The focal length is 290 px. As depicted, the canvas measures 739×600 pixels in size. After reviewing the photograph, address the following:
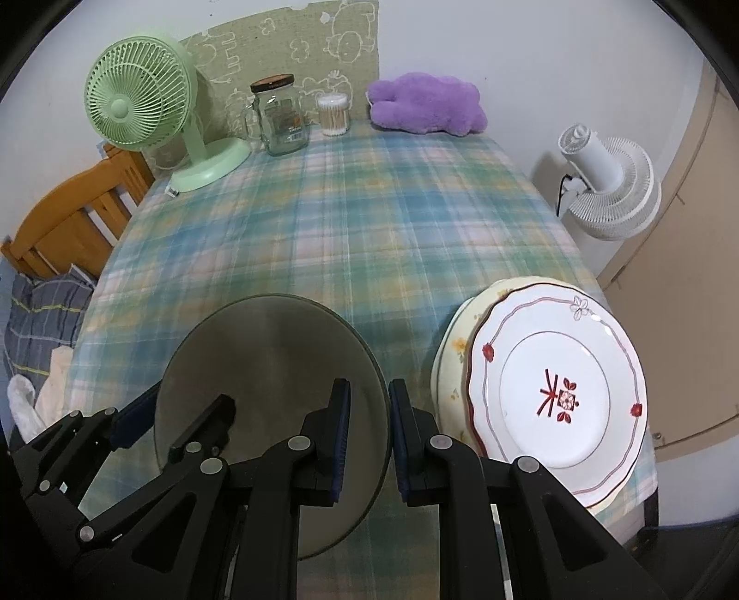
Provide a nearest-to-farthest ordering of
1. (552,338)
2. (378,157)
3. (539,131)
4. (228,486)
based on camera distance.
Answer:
(228,486), (552,338), (378,157), (539,131)

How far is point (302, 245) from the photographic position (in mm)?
299

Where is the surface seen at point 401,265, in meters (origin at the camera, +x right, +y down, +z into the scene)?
(0.034, -0.050, 0.279)

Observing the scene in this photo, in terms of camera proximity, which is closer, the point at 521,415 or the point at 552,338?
the point at 521,415

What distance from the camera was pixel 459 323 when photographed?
0.650 ft

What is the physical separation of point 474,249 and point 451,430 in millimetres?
203

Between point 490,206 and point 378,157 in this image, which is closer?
point 490,206

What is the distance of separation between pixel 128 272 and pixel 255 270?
22.8 cm

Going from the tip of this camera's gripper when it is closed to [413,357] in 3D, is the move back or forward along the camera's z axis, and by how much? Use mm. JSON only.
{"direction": "forward", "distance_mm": 101}

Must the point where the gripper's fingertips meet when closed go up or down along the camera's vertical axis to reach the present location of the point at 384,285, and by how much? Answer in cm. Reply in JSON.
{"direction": "up", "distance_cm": 6.6}

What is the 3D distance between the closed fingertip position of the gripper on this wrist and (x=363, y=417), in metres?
0.017

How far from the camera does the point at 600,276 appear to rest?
980 millimetres

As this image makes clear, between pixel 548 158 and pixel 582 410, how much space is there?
2.357ft

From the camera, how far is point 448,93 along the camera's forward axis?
379 mm

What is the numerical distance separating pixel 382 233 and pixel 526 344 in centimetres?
18.8

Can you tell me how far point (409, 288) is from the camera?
26.5 centimetres

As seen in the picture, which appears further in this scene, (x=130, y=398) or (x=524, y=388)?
(x=130, y=398)

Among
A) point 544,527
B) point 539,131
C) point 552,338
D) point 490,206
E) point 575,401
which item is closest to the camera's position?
point 544,527

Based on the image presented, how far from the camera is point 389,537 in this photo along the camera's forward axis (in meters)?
0.159

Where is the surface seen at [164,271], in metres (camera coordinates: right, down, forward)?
(-0.259, -0.057, 0.295)

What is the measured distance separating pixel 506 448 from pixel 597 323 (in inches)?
5.53

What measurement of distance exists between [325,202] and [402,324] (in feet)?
0.638

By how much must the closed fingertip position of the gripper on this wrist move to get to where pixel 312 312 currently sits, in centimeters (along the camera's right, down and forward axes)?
(-2.6, -3.8, 0.3)

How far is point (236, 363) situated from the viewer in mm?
146

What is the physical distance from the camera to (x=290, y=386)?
0.484ft

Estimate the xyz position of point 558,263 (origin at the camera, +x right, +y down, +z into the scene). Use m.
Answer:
(0.226, -0.062, 0.277)

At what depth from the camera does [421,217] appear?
0.316 metres
